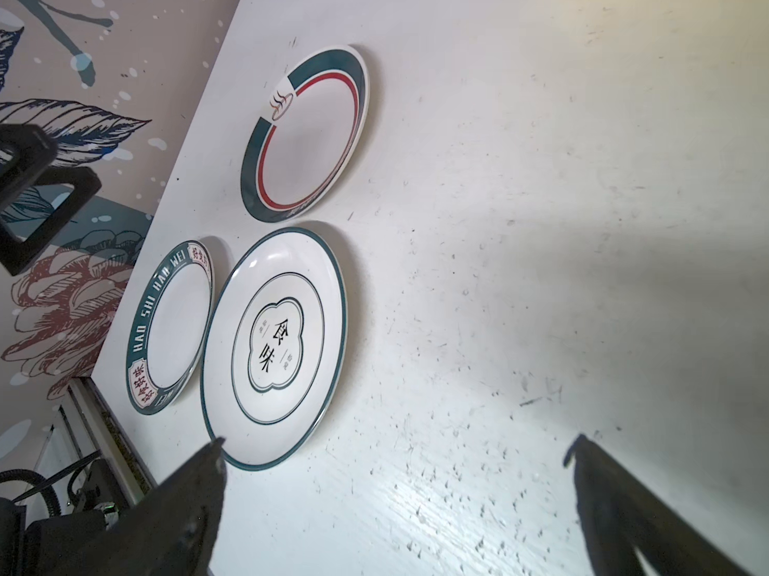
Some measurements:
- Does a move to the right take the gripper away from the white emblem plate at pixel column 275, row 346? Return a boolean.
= true
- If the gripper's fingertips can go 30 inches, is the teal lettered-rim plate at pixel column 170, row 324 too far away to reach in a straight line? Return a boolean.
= false
